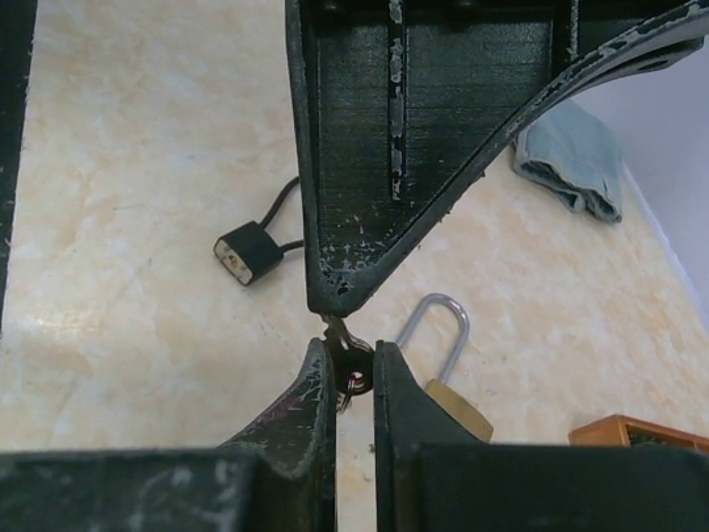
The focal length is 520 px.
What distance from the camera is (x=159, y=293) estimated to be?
307 millimetres

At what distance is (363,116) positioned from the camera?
12.4 centimetres

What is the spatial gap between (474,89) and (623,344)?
0.469 meters

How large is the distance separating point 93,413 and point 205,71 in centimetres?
28.8

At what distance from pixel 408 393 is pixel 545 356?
0.374 meters

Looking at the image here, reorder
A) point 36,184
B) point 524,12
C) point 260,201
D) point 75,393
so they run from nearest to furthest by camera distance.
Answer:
point 524,12
point 75,393
point 36,184
point 260,201

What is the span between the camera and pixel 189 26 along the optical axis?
1.473 ft

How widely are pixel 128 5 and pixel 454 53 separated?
405mm

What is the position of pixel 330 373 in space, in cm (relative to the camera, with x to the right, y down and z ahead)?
(-0.5, 2.5, 11.7)

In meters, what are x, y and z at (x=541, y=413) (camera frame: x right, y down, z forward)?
(0.149, 0.117, 0.399)

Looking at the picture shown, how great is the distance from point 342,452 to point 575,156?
45.6 centimetres

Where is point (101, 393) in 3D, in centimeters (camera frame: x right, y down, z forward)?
(-12.8, 6.5, 26.3)

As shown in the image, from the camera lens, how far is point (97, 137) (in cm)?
34.6

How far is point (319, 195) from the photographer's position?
0.422 feet

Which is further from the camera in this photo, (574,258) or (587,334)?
(574,258)

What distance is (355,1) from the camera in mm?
116

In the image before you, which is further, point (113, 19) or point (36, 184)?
point (113, 19)

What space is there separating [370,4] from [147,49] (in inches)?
14.00

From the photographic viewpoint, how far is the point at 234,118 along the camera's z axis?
41.6 cm

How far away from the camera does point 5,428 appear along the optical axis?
0.777 feet

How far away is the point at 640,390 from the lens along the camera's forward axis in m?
0.476

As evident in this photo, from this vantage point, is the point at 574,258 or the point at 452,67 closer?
the point at 452,67

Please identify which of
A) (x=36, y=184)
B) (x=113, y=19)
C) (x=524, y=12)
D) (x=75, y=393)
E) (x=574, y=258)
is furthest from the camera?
(x=574, y=258)
